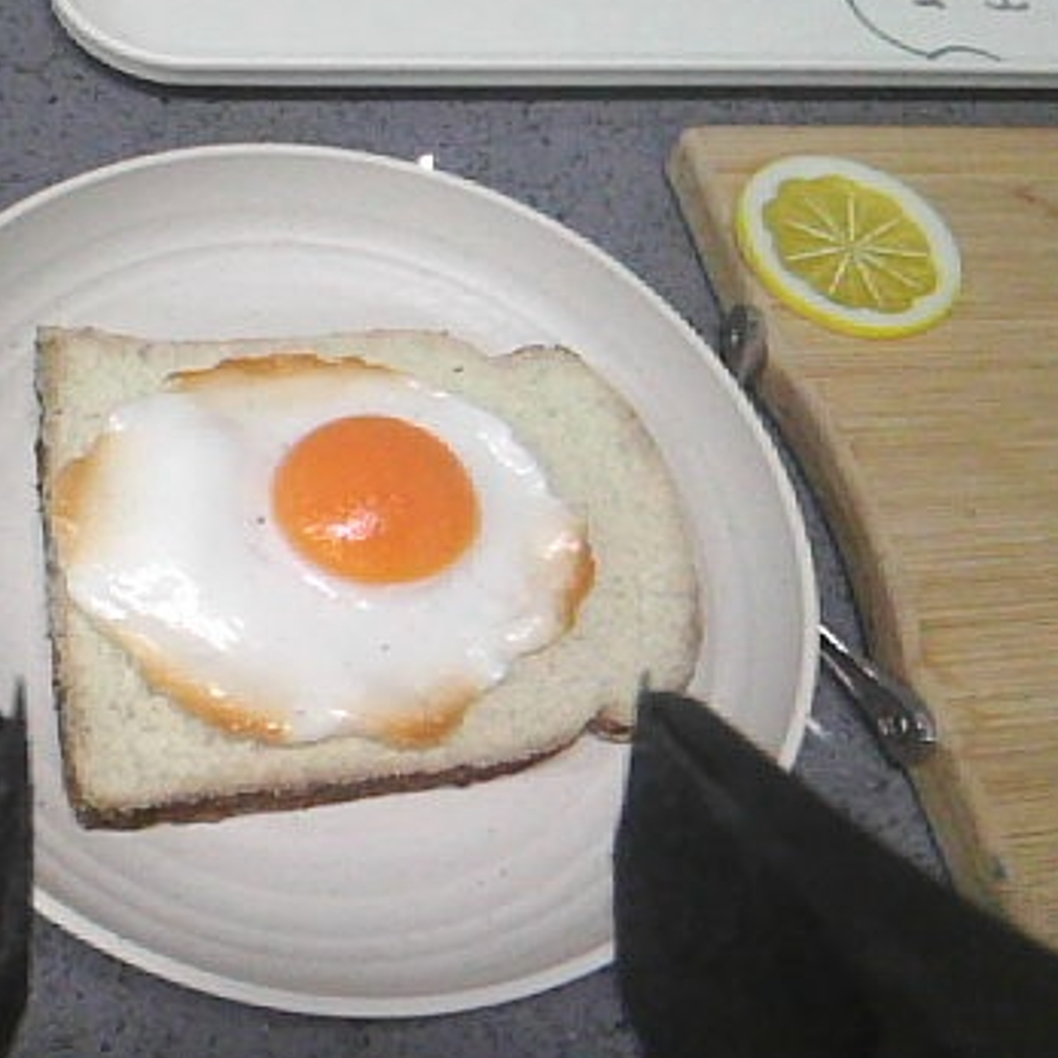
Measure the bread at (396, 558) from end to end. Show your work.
Physical span ≈ 13.4 cm
Edge pixels: (49, 581), (688, 539)
Span in the image = sqrt((688 - 49)^2 + (581 - 539)^2) = 640 px
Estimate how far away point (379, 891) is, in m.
0.28
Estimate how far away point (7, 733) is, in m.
0.11
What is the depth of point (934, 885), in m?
0.09
